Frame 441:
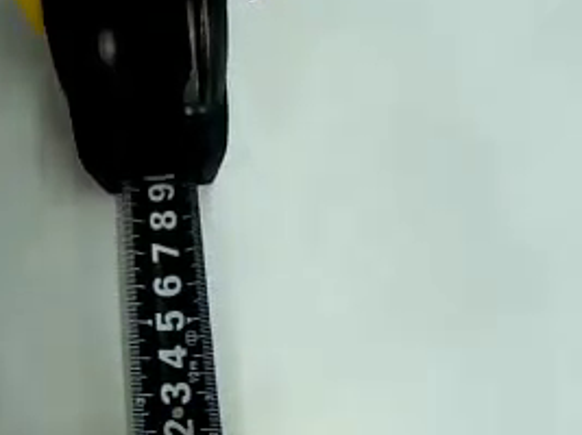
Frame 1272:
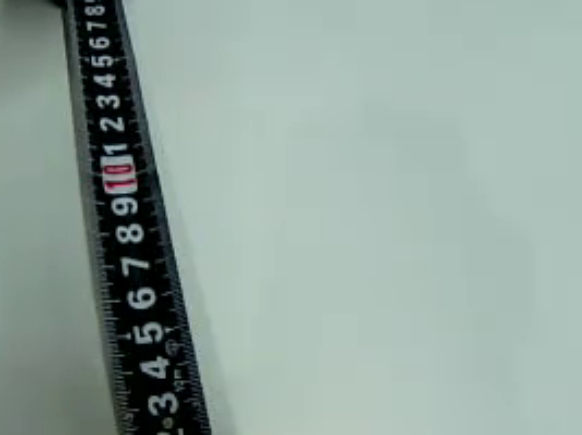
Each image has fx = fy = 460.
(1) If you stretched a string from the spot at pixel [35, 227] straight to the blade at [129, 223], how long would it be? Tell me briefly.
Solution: approx 3.9 centimeters
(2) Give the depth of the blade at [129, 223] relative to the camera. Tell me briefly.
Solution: 12.5 centimeters, roughly.
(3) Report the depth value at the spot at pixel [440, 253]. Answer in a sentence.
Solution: I'd say 15.6 centimeters.
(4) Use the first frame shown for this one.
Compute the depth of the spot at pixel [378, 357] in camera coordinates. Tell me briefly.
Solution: Roughly 13.8 centimeters.
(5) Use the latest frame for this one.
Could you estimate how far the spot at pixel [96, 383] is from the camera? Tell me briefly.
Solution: About 12.1 centimeters from the camera.
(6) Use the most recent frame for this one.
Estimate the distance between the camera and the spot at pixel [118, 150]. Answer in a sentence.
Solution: The depth is 13.2 centimeters.
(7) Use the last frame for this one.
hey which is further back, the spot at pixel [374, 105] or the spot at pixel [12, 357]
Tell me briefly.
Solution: Farther: the spot at pixel [374, 105]
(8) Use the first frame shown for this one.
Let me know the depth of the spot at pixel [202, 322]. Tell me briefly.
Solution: Around 12.0 centimeters.
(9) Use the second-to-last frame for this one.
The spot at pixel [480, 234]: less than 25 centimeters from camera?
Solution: yes
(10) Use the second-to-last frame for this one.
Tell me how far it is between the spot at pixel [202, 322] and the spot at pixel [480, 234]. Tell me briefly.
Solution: Estimated: 10.4 centimeters.
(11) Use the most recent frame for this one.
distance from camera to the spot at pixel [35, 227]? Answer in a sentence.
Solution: The camera is 13.5 centimeters from the spot at pixel [35, 227].
